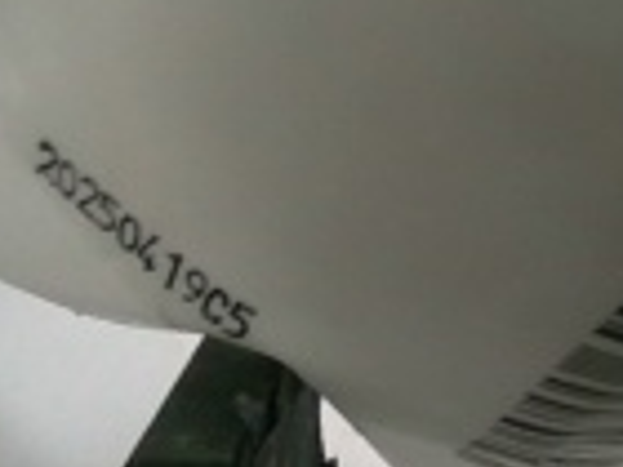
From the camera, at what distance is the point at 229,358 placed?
0.290 ft

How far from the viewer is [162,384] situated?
17.2 centimetres

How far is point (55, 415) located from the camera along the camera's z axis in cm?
16.9

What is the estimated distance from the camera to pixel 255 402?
0.080 m

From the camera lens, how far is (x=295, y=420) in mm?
84

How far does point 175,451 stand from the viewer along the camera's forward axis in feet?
0.238

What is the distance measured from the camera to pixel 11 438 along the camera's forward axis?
0.165 metres
